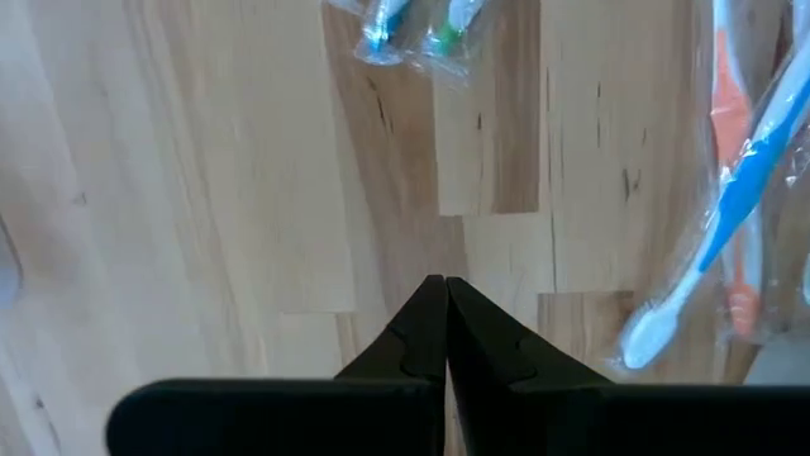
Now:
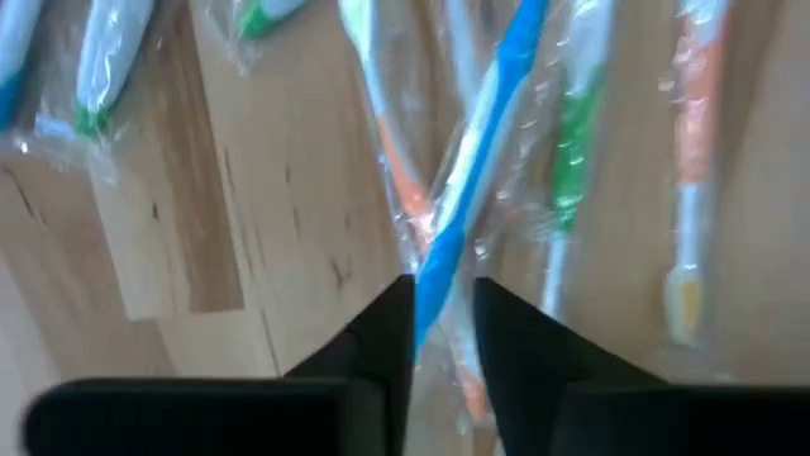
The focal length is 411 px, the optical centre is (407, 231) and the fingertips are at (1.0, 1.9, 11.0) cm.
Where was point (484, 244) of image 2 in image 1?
[804, 156]
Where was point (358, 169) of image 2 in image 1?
[665, 87]
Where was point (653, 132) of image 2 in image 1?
out of view
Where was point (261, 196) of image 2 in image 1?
[571, 111]
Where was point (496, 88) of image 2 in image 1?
out of view
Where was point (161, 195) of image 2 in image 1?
[486, 107]
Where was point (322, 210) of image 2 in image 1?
[623, 126]
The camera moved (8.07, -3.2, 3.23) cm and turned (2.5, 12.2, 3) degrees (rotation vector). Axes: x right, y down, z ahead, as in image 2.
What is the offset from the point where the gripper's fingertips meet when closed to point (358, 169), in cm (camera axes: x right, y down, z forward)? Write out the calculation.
Match in image 1: (665, 87)
Lens distortion: small
With the camera's turn undone = (665, 87) rotated by (-2.5, -12.2, -3) degrees = (547, 110)
Shift in x = 547 - 358 = 189 px
Pixels from centre = 547 - 407 = 140 px
Depth = (focal length * move right - pixels from centre * move ahead) / shift = (411 * 8.07 - 140 * 3.23) / 189 = (3316.77 - 452.2) / 189 = 2864.57 / 189 = 15.2 cm
Right of the camera = (x - centre x) * depth / focal length = (358 - 407) * 15.2 / 411 = -1.8 cm
Down from the camera = (y - centre y) * depth / focal length = (169 - 231) * 15.2 / 411 = -2.3 cm
From the fingertips = (right, down, depth) - fingertips = (-1.8, -2.3, 15.2) - (1.0, 1.9, 11.0) = (-2.8, -4.2, 4.2) cm
Is that point where the fingertips would close? no
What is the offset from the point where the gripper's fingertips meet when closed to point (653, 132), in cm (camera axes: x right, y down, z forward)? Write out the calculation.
Match in image 1: out of view, so can't triangulate
Depth by eye ~ 15.7 cm
Right of the camera = (x - centre x) * depth / focal length = (653 - 407) * 15.7 / 411 = 9.4 cm
Down from the camera = (y - centre y) * depth / focal length = (132 - 231) * 15.7 / 411 = -3.8 cm
From the fingertips = (right, down, depth) - fingertips = (9.4, -3.8, 15.7) - (1.0, 1.9, 11.0) = (8.4, -5.7, 4.7) cm
Is that point where the fingertips would close? no
